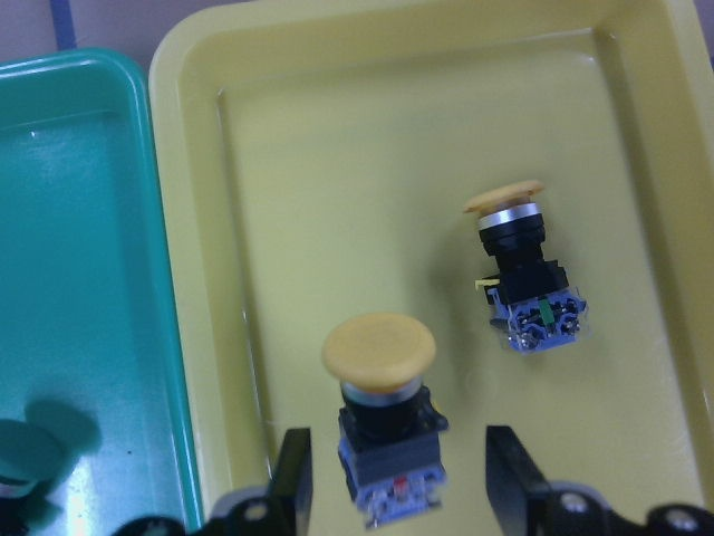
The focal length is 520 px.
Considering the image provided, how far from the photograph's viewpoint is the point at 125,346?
249 millimetres

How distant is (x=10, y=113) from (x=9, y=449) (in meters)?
0.158

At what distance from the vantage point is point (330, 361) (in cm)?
16.3

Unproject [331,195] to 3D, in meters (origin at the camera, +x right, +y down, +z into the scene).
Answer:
(-0.014, -0.036, 0.259)

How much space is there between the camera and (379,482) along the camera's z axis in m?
0.164

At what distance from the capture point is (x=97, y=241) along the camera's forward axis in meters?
0.254

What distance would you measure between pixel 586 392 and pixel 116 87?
26.7 centimetres

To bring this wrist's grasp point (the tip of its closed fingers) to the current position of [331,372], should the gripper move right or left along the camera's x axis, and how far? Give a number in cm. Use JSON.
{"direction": "left", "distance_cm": 2.0}

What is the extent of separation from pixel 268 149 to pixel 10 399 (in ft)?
0.562

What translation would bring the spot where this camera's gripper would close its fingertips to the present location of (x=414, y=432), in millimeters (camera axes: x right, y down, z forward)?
(6, -6, 3)

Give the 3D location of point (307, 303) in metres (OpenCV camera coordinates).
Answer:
(-0.025, 0.017, 0.253)

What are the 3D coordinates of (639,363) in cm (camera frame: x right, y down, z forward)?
(13.7, 4.7, 25.3)

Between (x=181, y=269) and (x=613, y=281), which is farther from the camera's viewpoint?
(x=613, y=281)

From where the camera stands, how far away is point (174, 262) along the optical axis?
0.224 metres

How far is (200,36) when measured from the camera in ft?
0.764

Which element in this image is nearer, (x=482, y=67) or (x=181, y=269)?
(x=181, y=269)

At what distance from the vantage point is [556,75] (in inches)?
10.63

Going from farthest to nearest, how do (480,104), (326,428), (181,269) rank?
1. (480,104)
2. (326,428)
3. (181,269)

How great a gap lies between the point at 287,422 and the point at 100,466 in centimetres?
8.9

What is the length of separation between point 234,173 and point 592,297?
0.616 ft

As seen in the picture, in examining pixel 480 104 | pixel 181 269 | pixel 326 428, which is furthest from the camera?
pixel 480 104

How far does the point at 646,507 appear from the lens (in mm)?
246

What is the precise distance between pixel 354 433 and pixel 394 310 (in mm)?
93

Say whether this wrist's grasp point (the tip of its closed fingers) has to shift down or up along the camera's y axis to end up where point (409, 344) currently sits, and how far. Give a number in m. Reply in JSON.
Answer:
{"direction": "up", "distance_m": 0.034}

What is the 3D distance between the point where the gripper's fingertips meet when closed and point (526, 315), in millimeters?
97

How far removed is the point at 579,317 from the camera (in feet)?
0.741
